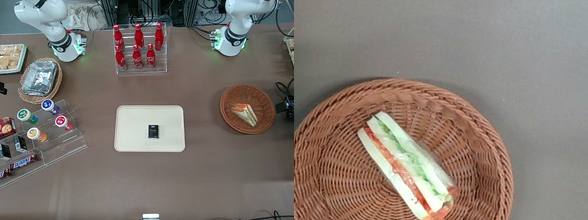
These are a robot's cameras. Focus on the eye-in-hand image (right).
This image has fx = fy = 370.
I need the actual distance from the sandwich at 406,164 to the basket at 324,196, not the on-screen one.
It comes to 16.8 cm.
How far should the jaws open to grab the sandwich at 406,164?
5.6 cm or so.
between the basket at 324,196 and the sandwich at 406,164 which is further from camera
The basket is deeper.
